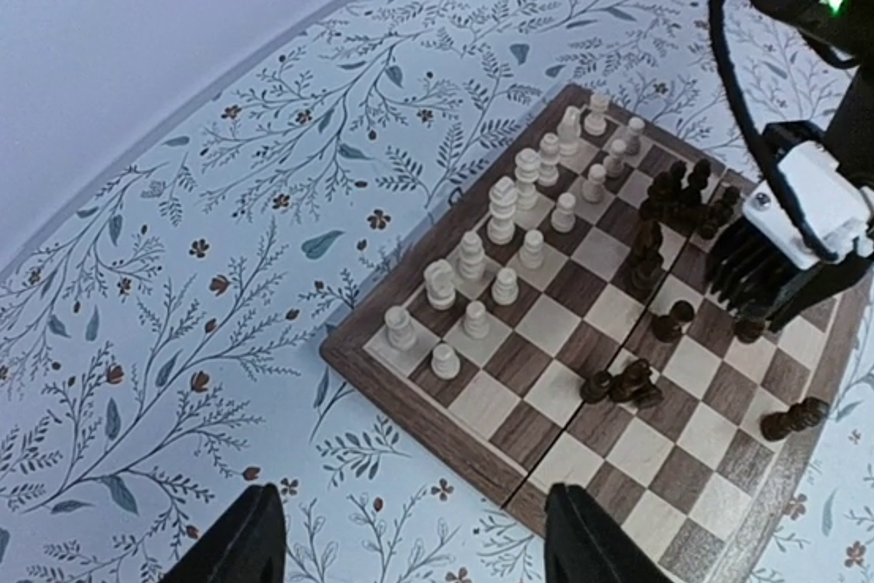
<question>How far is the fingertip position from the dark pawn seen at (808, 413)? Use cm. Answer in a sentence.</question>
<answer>The distance separating the dark pawn seen at (808, 413) from the fingertips is 24.0 centimetres.</answer>
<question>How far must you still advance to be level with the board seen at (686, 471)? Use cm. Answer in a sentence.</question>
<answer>For the fingertips to be even with the board seen at (686, 471), the arm must advance 11.2 centimetres.</answer>
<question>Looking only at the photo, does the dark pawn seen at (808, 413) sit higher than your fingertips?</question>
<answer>Yes.</answer>
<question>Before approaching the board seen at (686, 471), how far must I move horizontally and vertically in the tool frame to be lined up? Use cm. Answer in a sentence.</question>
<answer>Aligning the claw with the board seen at (686, 471) in gripper coordinates takes 15.1 centimetres right and 13.8 centimetres down.</answer>
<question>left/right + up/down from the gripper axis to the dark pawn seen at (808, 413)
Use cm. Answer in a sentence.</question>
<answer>The alignment correction needed for the dark pawn seen at (808, 413) in gripper coordinates is 20.3 centimetres right and 8.7 centimetres down.</answer>
